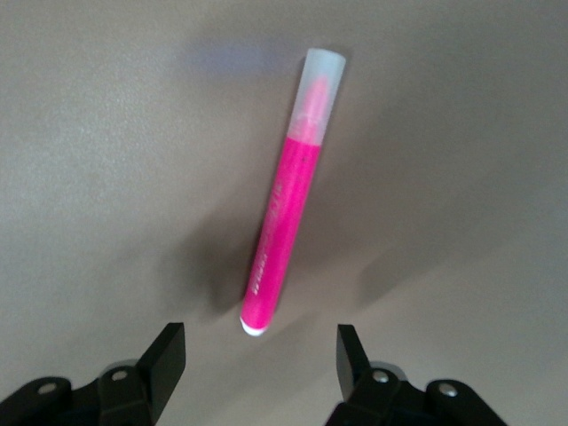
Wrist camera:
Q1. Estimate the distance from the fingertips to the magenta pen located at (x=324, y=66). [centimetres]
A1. It's 12.5 cm.

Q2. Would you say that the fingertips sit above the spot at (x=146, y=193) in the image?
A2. No.

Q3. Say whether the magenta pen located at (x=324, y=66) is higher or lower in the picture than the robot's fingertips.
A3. The magenta pen located at (x=324, y=66) is higher in the picture.

